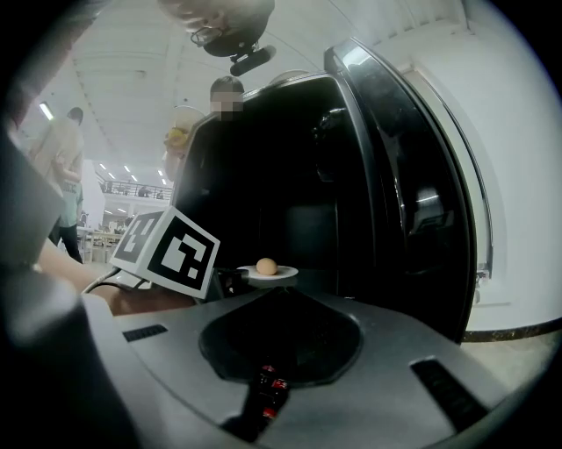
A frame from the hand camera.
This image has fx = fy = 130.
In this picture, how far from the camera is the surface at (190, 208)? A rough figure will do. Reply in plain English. Depth: 10 inches.
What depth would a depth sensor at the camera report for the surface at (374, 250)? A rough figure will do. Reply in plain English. 4 inches.
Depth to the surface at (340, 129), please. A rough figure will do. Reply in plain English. Estimated at 7 inches.
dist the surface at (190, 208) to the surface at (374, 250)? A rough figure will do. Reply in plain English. Just about 12 inches.
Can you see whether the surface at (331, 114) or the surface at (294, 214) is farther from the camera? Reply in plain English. The surface at (294, 214) is more distant.
